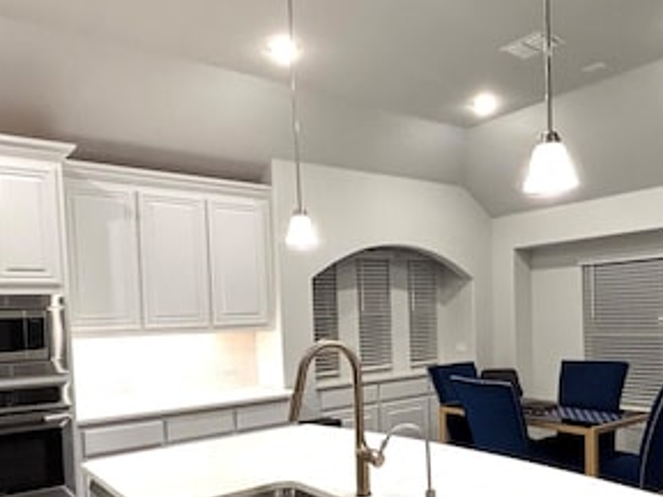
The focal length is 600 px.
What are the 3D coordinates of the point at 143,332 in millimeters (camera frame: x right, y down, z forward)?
(-1239, 599, 4066)

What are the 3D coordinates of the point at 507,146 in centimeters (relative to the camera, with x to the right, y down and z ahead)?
(151, -81, 522)

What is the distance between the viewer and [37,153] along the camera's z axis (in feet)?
11.8

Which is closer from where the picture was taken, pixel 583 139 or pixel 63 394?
pixel 63 394

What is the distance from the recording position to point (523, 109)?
485cm

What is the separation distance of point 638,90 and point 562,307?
2.29 metres

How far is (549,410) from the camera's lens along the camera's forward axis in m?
4.15

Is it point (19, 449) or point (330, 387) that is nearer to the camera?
point (19, 449)

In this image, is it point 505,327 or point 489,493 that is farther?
point 505,327

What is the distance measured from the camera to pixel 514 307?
587 centimetres

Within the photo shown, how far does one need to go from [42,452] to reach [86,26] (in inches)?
88.5

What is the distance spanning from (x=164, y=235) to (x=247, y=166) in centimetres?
93

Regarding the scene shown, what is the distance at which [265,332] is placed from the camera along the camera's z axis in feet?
15.7

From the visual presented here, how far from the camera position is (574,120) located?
4663mm

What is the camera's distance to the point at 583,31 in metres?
3.45

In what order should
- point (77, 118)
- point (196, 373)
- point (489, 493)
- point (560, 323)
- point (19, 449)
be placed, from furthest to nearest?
point (560, 323) > point (196, 373) > point (77, 118) > point (19, 449) > point (489, 493)

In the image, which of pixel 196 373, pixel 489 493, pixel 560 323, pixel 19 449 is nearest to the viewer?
pixel 489 493

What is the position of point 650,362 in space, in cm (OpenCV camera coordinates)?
(283, 103, 507)

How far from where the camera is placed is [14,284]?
11.2ft

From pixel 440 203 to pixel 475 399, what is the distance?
2536 mm

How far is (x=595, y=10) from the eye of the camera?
10.6 feet

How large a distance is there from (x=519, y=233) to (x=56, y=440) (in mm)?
4406

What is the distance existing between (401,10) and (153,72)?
60.7 inches
